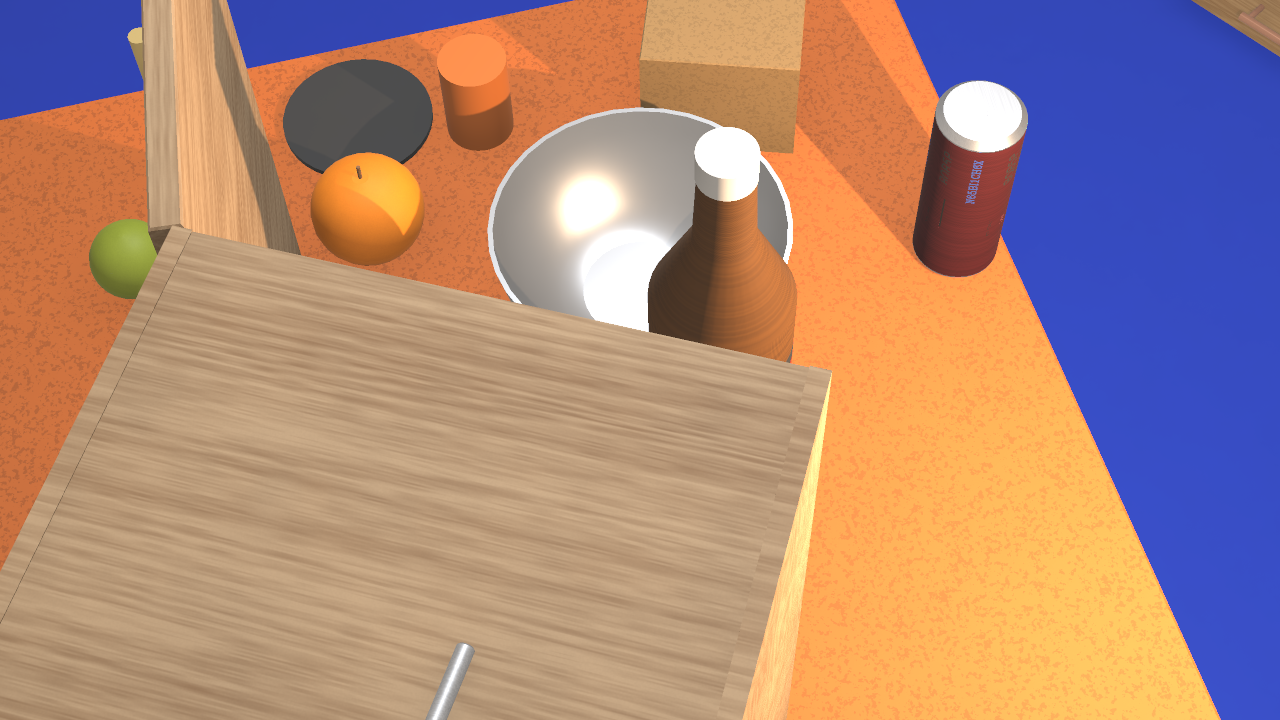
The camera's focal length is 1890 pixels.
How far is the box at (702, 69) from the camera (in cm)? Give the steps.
True size ~ 10.0 cm
Edges: (639, 64), (799, 77)
Size in pixels = sqrt((799 - 639)**2 + (77 - 64)**2) = 161 px
Distance = focal length * true size / size in pixels = 1890 * 10.0 / 161 = 117.4 cm
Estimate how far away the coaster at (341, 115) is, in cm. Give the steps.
True size ~ 9.9 cm
Edges: (283, 122), (431, 106)
Size in pixels = sqrt((431 - 283)**2 + (122 - 106)**2) = 149 px
Distance = focal length * true size / size in pixels = 1890 * 9.9 / 149 = 125.6 cm
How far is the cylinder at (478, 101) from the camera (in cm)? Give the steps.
True size ~ 7.7 cm
Edges: (467, 34), (486, 149)
Size in pixels = sqrt((486 - 467)**2 + (149 - 34)**2) = 117 px
Distance = focal length * true size / size in pixels = 1890 * 7.7 / 117 = 124.4 cm
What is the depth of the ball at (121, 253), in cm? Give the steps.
True size ~ 4.7 cm
Edges: (104, 289), (138, 220)
Size in pixels = sqrt((138 - 104)**2 + (289 - 220)**2) = 77 px
Distance = focal length * true size / size in pixels = 1890 * 4.7 / 77 = 115.4 cm
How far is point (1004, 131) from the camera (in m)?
1.077
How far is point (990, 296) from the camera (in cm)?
117.8
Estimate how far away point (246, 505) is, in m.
0.679
